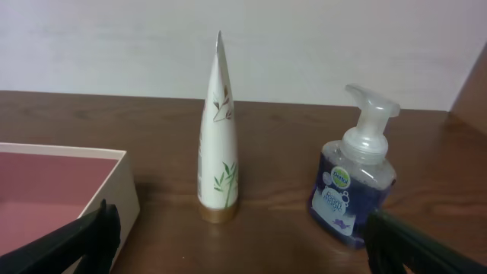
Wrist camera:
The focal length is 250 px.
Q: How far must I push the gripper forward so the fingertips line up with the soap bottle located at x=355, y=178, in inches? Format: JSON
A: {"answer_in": 5.1}
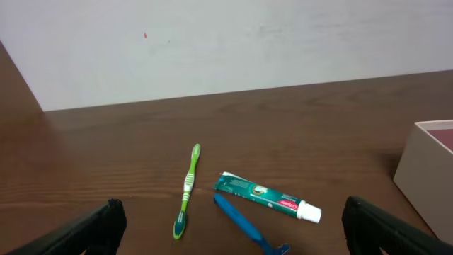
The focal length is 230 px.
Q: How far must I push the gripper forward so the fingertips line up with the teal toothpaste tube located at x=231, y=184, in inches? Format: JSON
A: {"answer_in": 7.0}
